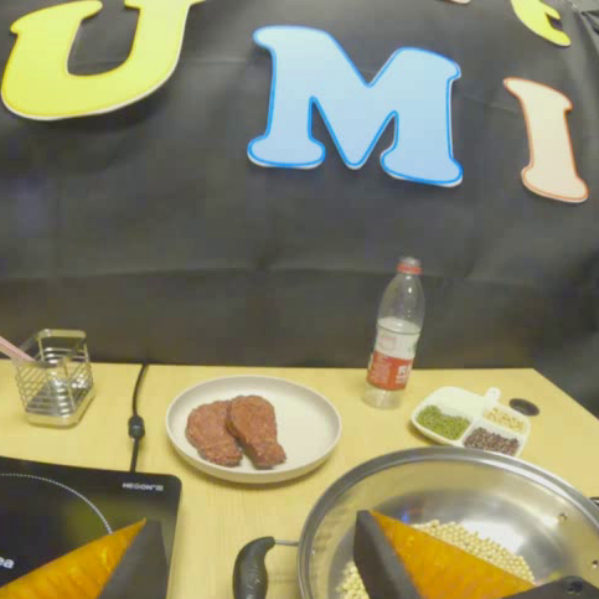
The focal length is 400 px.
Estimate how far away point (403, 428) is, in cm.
52.1
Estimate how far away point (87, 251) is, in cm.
58.6
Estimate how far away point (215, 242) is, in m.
0.605
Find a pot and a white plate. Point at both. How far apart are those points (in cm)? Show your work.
Pot: pixel (474, 488), depth: about 33.4 cm
White plate: pixel (303, 411), depth: about 54.7 cm
Difference in the image plane: about 16.5 cm
Depth difference = 54.7 - 33.4 = 21.3 cm
Distance = sqrt(difference in the image plane^2 + depth difference^2) = sqrt(16.5^2 + 21.3^2) = 26.9 cm
